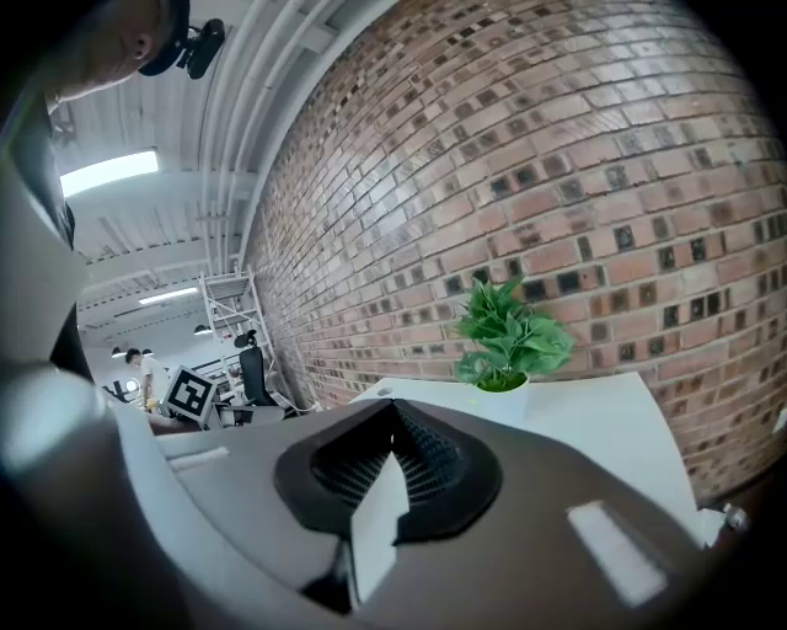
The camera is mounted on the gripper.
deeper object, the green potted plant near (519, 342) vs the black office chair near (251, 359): the black office chair
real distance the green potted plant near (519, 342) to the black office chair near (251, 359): 1950 mm
